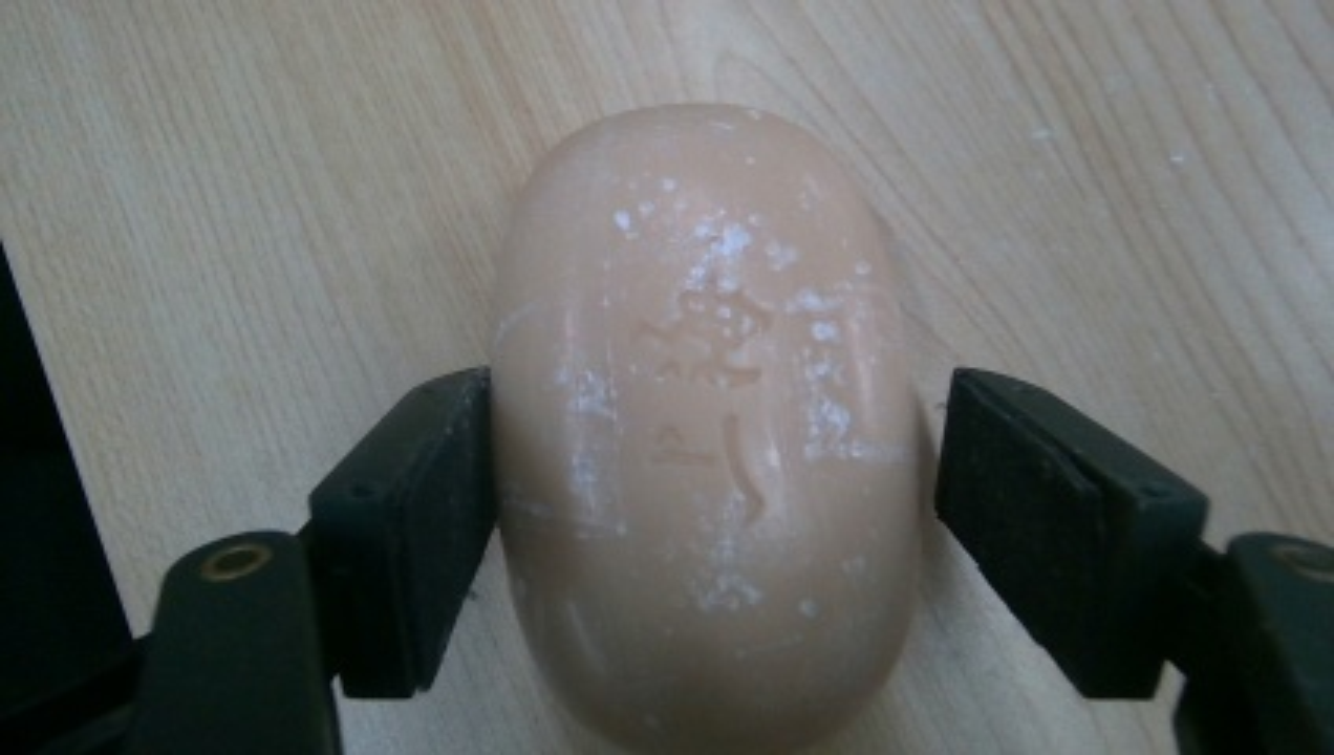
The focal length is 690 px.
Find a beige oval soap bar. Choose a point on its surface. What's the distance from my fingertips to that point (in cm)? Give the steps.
Where the fingertips would meet: pixel (720, 416), depth ≈ 11.2 cm
Beige oval soap bar: pixel (703, 410), depth ≈ 7.3 cm
Ahead = object depth − fingertip depth = 7.3 − 11.2 = -3.9 cm
Right of the fingertips ≈ -0.5 cm
Down from the fingertips ≈ -0.3 cm
Distance = √(ahead² + right² + down²) = √((-3.9)² + (-0.5)² + (-0.3)²) = 3.9 cm
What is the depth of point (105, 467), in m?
0.112
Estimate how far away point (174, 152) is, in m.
0.120
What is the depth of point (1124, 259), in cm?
11.4
